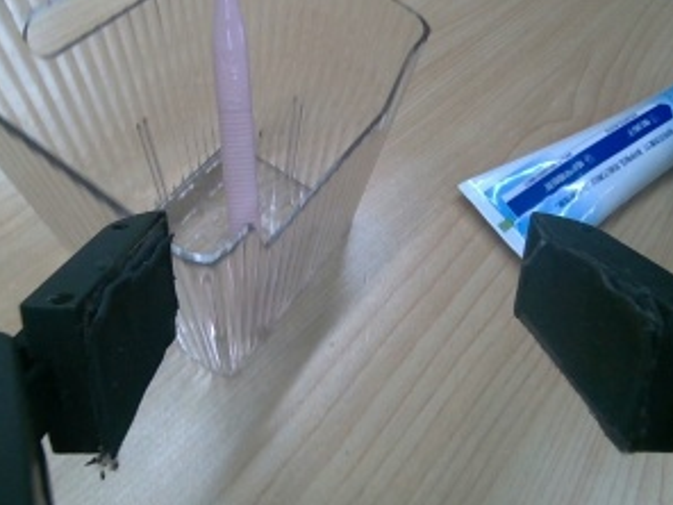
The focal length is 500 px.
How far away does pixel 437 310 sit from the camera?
224 mm

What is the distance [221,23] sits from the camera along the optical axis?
164mm

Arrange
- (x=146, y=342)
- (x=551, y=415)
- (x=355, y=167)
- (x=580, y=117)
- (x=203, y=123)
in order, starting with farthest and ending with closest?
(x=580, y=117) → (x=203, y=123) → (x=551, y=415) → (x=355, y=167) → (x=146, y=342)

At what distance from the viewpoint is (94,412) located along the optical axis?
6.9 cm

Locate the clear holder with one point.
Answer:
[289, 114]

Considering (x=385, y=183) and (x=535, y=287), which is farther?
(x=385, y=183)

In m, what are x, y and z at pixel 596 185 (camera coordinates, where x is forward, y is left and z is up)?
(0.245, -0.127, 0.033)

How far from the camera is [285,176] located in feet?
0.812

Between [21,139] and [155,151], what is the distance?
0.107 meters

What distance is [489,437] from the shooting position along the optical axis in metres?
0.199

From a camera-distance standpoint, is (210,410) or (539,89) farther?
(539,89)

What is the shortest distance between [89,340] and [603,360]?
7.8cm

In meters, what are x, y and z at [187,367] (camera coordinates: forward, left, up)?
(0.195, 0.060, -0.046)

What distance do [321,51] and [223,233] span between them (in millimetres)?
92

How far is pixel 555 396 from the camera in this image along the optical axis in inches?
8.31

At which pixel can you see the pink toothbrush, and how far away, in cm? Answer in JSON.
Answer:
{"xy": [235, 114], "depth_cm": 17.0}

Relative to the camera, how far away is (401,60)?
0.166 m

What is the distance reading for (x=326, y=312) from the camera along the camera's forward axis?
215 millimetres

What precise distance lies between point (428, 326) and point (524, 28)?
240 mm
